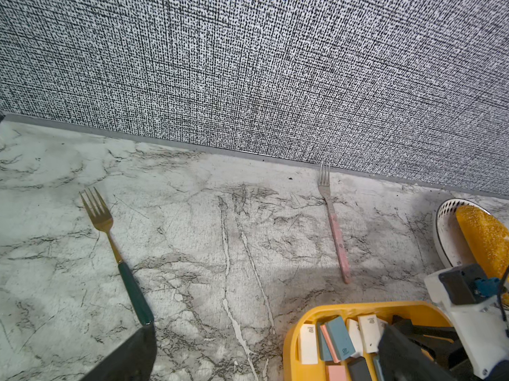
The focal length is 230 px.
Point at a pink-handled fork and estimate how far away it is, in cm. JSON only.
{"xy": [324, 170], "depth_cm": 44.6}
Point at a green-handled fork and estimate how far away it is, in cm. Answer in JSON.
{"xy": [99, 214], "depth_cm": 31.1}
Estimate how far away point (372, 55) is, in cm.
32.5
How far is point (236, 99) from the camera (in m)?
0.369
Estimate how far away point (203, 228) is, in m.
0.343
